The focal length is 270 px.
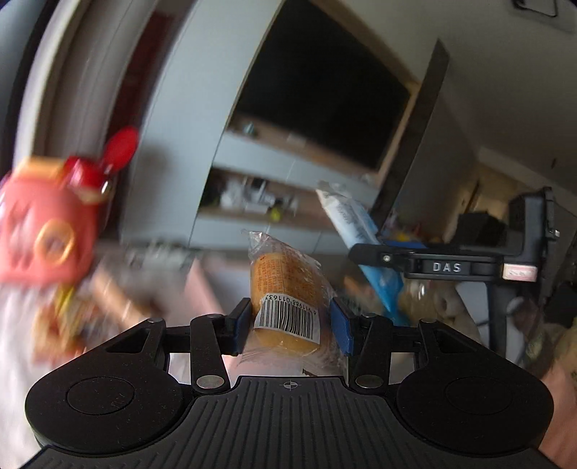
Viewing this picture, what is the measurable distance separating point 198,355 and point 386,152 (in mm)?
2797

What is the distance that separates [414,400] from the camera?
0.166ft

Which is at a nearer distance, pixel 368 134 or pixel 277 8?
pixel 277 8

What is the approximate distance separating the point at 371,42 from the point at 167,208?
6.657ft

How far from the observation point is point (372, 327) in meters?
0.09

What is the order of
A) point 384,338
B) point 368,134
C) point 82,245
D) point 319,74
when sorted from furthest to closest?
point 368,134, point 319,74, point 82,245, point 384,338

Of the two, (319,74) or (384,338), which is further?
(319,74)

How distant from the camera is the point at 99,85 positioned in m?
0.82

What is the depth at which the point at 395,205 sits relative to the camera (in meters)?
3.06

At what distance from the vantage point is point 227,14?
1.08 metres

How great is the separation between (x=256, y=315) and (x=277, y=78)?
1780mm

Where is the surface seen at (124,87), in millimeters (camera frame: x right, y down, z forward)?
(-987, -907, 1212)

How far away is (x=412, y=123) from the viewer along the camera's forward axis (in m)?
2.52

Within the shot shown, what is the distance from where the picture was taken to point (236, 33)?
1.17m

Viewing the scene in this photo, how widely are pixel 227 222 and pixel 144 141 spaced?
2.574ft

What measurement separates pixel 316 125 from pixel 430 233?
10.827ft

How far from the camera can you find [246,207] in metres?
2.01

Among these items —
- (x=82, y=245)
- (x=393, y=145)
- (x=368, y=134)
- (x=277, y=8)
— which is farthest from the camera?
(x=393, y=145)

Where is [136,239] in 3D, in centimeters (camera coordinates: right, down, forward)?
(-93.0, 0.8, 146.4)

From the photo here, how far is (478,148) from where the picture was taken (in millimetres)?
4106

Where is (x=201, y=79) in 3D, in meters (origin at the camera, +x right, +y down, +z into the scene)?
(-0.472, -0.859, 1.223)

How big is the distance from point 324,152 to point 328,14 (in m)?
1.14

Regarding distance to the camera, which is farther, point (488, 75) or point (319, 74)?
point (488, 75)
